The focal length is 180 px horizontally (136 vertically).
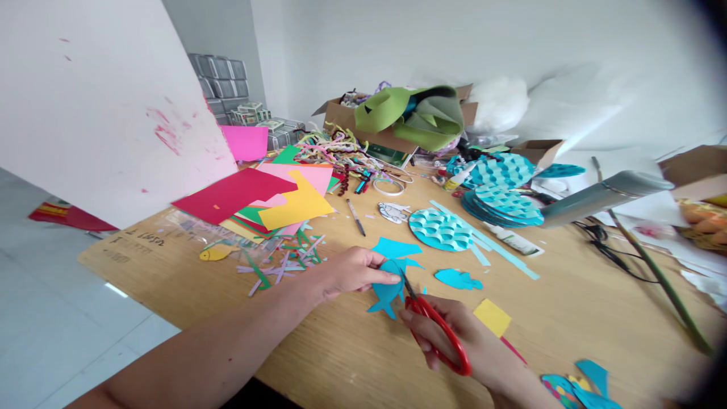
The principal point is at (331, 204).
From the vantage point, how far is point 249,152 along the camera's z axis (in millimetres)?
610

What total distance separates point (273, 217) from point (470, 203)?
0.502 metres

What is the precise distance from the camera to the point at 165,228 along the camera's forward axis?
32.8cm

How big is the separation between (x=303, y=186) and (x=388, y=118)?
26.9cm

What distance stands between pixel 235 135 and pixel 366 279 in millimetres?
694

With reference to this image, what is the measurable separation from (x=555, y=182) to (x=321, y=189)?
0.807 m

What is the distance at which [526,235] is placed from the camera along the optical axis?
44.7 centimetres

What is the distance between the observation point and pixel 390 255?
33.6 centimetres

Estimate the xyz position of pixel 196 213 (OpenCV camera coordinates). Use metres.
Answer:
(-0.270, 0.025, 0.355)

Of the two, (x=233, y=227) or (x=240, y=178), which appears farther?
(x=240, y=178)

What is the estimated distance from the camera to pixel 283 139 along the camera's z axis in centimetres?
58.0

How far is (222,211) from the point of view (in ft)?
1.197

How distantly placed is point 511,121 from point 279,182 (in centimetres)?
87.1

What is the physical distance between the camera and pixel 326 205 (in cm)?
40.5

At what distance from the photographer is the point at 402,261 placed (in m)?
0.241

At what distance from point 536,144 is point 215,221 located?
1087mm

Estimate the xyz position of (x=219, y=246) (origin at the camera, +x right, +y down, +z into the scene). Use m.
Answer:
(-0.198, 0.100, 0.313)

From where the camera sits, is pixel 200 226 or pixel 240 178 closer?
pixel 200 226

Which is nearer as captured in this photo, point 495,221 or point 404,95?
point 404,95

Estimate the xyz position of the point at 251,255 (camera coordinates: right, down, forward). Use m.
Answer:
(-0.138, 0.117, 0.305)

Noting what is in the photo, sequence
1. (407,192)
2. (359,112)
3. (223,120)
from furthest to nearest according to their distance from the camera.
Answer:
(223,120), (407,192), (359,112)

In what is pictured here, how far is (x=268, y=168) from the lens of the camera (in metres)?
0.488

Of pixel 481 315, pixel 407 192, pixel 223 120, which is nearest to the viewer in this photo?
pixel 481 315
